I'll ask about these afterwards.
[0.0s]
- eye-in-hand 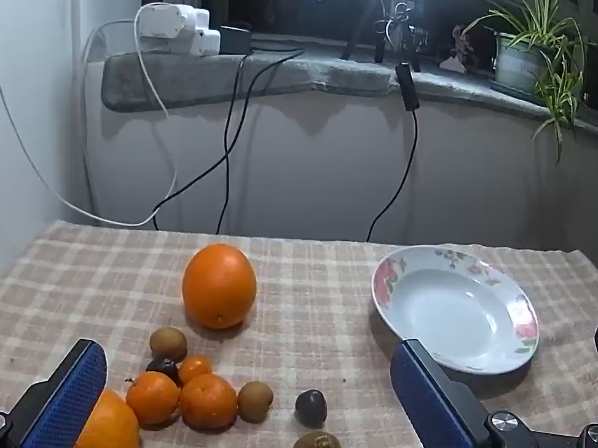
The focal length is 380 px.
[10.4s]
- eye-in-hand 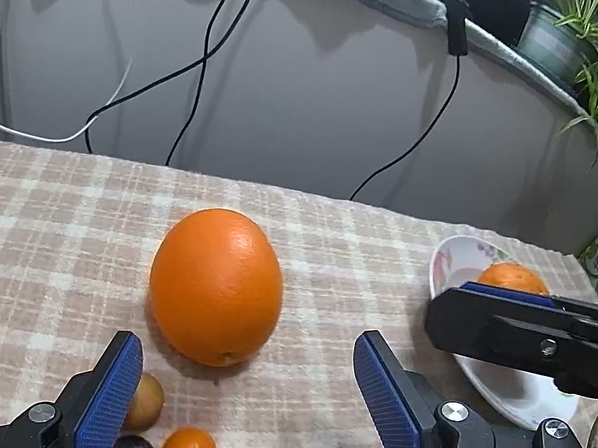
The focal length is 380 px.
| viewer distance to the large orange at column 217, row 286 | 15.4 centimetres |
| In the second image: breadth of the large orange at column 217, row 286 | 6.2 centimetres |
